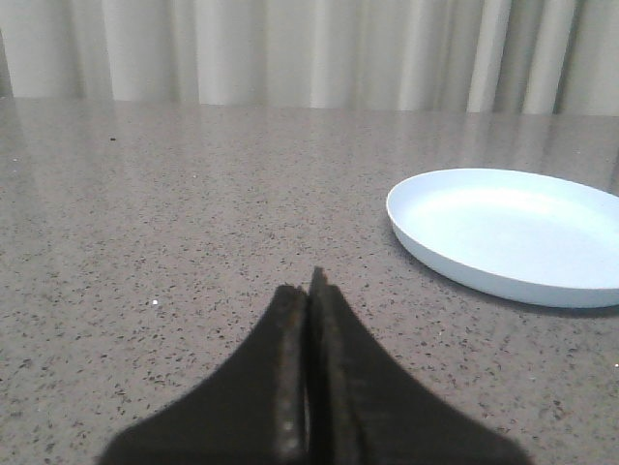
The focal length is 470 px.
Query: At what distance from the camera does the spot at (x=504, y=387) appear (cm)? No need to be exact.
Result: approx. 21 cm
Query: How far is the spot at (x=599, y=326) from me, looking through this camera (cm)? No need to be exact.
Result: approx. 25 cm
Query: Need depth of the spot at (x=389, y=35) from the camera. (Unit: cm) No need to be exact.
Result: approx. 70 cm
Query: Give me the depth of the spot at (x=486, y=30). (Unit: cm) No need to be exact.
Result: approx. 68 cm
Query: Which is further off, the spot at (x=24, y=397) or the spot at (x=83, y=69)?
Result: the spot at (x=83, y=69)
